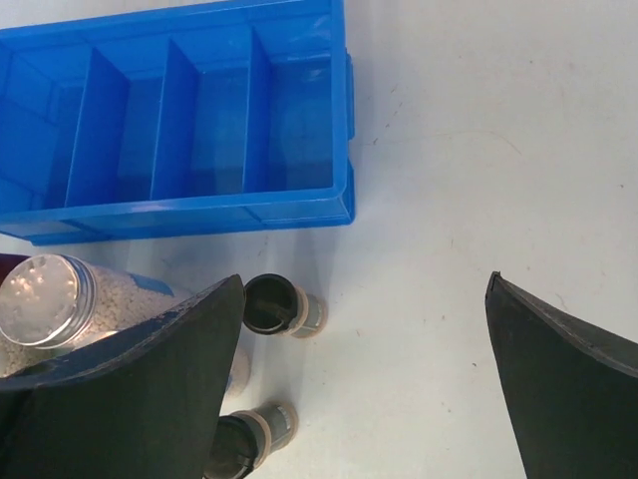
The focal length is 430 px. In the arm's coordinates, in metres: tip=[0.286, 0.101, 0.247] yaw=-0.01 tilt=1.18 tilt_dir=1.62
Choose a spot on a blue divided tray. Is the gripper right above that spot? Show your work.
Blue divided tray: at (159, 125)
Going straight down, the gripper lands at: (402, 334)
Gap right in the picture ≈ -0.212 m
Gap up in the picture ≈ 0.181 m
Picture right, in the arm's axes = (cos(yaw), sin(yaw)) = (cos(-0.01), sin(-0.01)) = (1.000, -0.010)
Picture up, in the arm's axes = (-sin(yaw), cos(yaw)) = (0.010, 1.000)
Move = gap right · picture right + gap up · picture up = -0.212 · (1.000, -0.010) + 0.181 · (0.010, 1.000) = (-0.210, 0.183) m
New position = tip + move = (0.286, 0.101) + (-0.210, 0.183) = (0.076, 0.284) m
Length of the move = √((-0.210)² + 0.183²) = 0.279 m
Lined up (within 0.02 m)? 0.279 ≥ 0.02, so no
